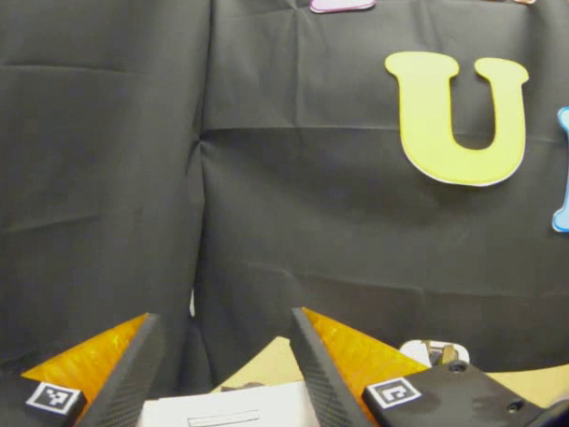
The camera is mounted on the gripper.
In the depth comparison of the point at 185,246 and the point at 89,109, the closer one is the point at 89,109.
Seen from the camera, of the point at 59,245 and the point at 274,276 the further one is the point at 274,276.
Seen from the camera, the point at 168,311 lies at a depth of 0.734 m.
By my estimate, the point at 305,18 is 0.617 m from the camera.
Seen from the camera, the point at 27,4 lies at a depth of 0.297 m.
